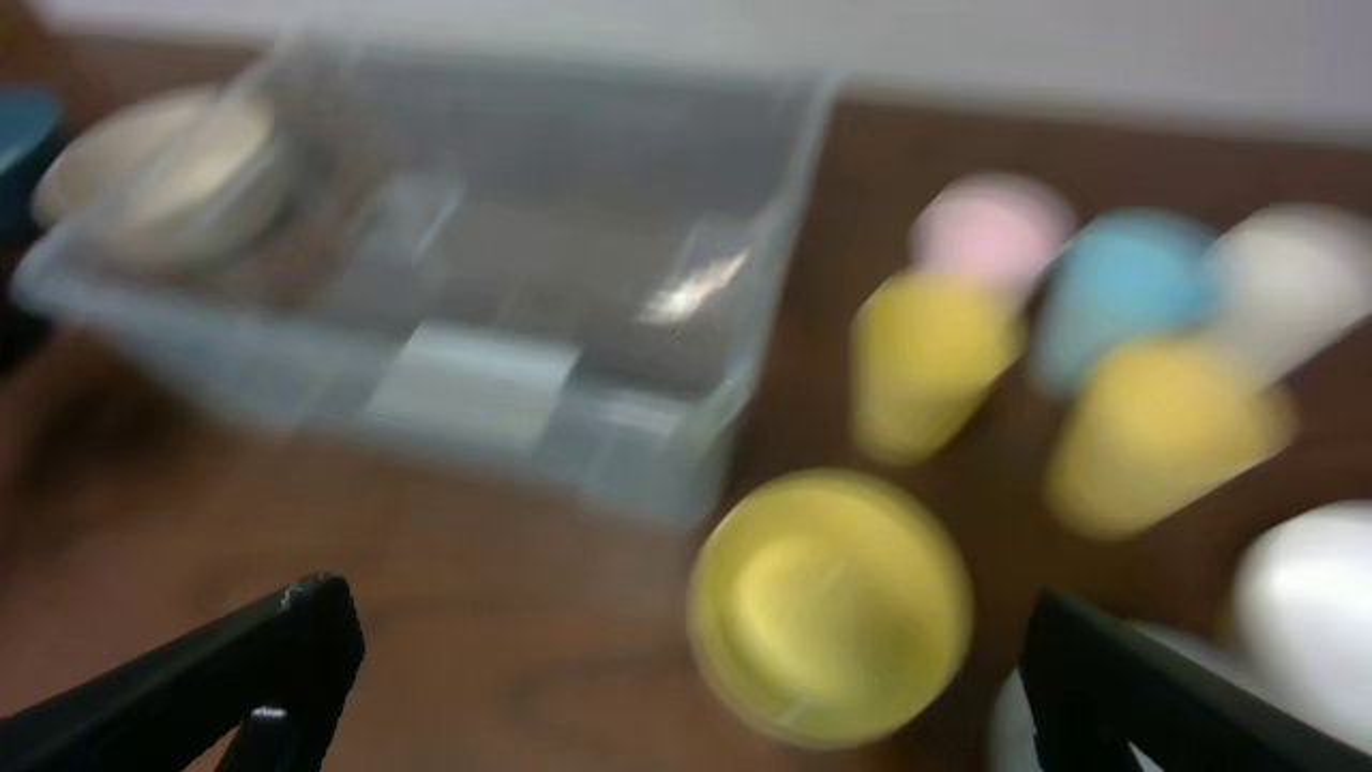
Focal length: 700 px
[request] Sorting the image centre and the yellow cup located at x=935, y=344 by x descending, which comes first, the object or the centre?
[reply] the object
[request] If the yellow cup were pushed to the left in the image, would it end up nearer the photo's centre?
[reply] yes
